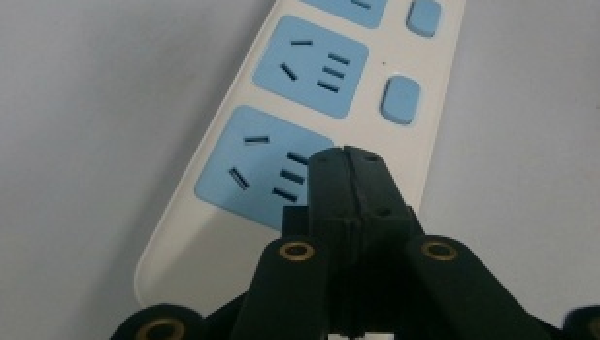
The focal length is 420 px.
Q: what depth is the point at [519, 187] at
Measure in centimeters.
A: 17.3
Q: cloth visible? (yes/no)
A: No
Q: Point to the strip, then give the depth in centimeters.
A: [319, 68], 14.4 cm
